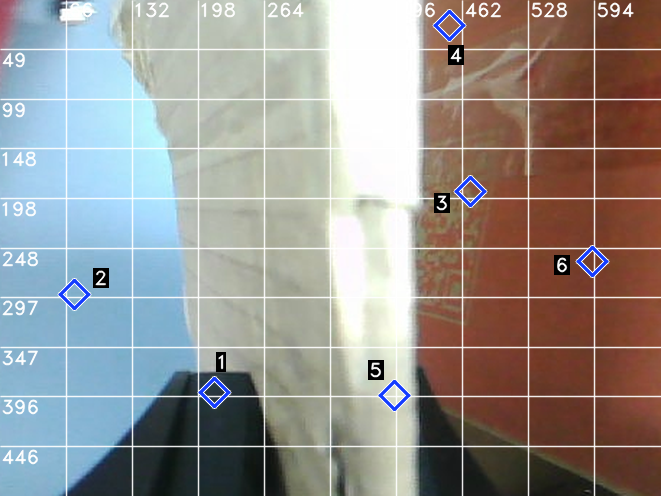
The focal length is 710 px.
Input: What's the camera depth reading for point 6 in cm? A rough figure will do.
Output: 19 cm
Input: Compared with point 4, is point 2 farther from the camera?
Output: yes
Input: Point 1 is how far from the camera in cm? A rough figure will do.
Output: 10 cm
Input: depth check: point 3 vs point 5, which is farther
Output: point 3
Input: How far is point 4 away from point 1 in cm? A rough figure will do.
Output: 20 cm
